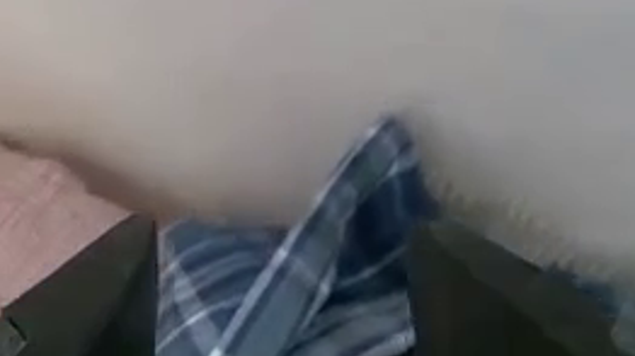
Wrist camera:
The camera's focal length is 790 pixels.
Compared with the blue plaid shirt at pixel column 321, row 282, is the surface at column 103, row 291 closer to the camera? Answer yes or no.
Yes
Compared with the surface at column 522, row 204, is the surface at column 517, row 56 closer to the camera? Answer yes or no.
Yes
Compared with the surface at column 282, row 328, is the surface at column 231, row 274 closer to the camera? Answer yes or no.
No
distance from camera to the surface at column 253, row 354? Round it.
17 cm
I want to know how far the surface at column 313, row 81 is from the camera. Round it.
19 cm
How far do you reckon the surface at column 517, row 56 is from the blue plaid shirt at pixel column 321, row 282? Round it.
6 cm
